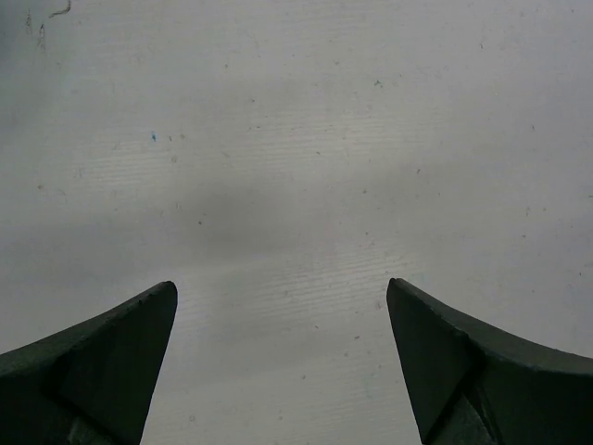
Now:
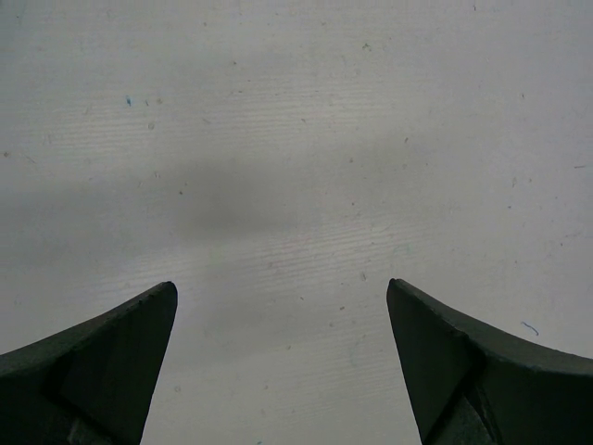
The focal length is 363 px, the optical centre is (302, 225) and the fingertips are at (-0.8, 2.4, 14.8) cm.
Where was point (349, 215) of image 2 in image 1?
[363, 244]
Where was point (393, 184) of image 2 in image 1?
[406, 213]
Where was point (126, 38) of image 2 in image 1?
[154, 80]
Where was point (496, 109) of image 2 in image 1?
[506, 141]
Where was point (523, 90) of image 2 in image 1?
[533, 122]
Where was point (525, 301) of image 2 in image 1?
[546, 333]
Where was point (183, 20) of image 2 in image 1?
[207, 63]
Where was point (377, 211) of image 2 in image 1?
[391, 241]
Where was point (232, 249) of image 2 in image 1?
[247, 277]
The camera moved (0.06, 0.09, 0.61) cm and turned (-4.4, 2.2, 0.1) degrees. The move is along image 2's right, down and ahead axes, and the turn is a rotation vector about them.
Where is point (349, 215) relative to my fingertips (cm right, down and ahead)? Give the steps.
Match in image 1: (363, 244)
Lens distortion: small
Corrected for the turn = (363, 244) rotated by (4.4, -2.2, -0.1) degrees = (349, 216)
Disparity in y = 216 - 215 = 1 px, too small to triangulate
Estimated depth ~ 26.4 cm
Right of the camera = (x - centre x) * depth / focal length = (349 - 302) * 26.4 / 363 = 3.4 cm
Down from the camera = (y - centre y) * depth / focal length = (215 - 225) * 26.4 / 363 = -0.7 cm
From the fingertips = (right, down, depth) - fingertips = (3.4, -0.7, 26.4) - (-0.8, 2.4, 14.8) = (4.2, -3.1, 11.6) cm
Between the fingers? no
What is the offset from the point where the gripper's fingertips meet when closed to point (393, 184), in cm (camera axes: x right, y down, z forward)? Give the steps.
Match in image 1: (406, 213)
Lens distortion: small
Corrected for the turn = (406, 213) rotated by (4.4, -2.2, -0.1) degrees = (392, 185)
Disparity in x = 392 - 393 = -1 px, too small to triangulate
Estimated depth ~ 26.6 cm
Right of the camera = (x - centre x) * depth / focal length = (393 - 302) * 26.6 / 363 = 6.7 cm
Down from the camera = (y - centre y) * depth / focal length = (184 - 225) * 26.6 / 363 = -3.0 cm
From the fingertips = (right, down, depth) - fingertips = (6.7, -3.0, 26.6) - (-0.8, 2.4, 14.8) = (7.5, -5.4, 11.8) cm
Between the fingers? no
